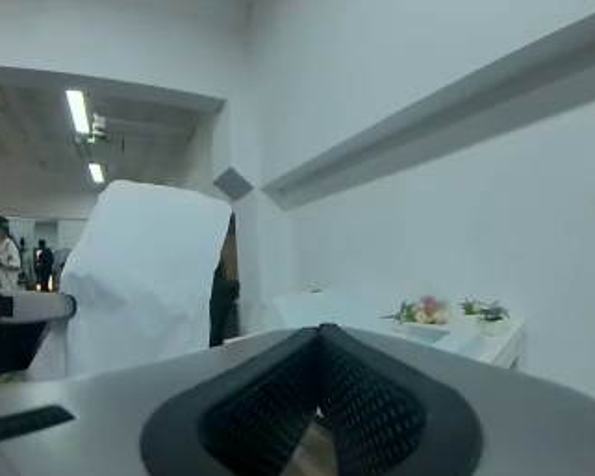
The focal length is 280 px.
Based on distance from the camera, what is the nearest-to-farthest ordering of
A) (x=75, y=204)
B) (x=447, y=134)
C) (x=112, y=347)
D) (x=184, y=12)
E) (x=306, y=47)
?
(x=112, y=347) → (x=447, y=134) → (x=306, y=47) → (x=184, y=12) → (x=75, y=204)

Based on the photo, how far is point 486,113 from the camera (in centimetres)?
71.9

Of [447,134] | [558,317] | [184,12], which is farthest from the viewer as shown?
[184,12]

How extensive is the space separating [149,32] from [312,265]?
6.112ft

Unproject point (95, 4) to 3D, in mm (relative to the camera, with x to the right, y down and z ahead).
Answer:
(-1407, -1479, 1262)

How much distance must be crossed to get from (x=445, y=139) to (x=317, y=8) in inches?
39.02

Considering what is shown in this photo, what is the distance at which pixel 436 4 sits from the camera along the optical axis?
640 millimetres

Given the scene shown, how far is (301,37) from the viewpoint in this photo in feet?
4.21

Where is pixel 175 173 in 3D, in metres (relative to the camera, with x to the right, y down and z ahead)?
(-2.220, -1.114, 4.773)

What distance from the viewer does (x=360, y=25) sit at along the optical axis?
92.2cm

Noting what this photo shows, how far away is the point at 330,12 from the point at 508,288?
138.1 centimetres

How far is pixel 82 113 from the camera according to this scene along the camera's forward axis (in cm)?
271.7

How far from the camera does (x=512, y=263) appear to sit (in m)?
0.71

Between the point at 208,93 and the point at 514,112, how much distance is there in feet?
5.68

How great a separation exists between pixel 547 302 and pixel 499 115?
0.58 m

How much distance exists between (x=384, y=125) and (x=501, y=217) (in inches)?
20.22

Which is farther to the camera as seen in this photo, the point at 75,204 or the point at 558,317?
the point at 75,204

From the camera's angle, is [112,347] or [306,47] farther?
[306,47]

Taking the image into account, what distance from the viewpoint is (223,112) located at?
1.81m

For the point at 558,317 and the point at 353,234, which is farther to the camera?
the point at 353,234

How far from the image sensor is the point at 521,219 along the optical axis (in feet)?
2.22

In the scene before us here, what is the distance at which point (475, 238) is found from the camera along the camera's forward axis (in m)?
0.81

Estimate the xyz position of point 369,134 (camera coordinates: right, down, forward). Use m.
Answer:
(0.280, -0.398, 1.009)
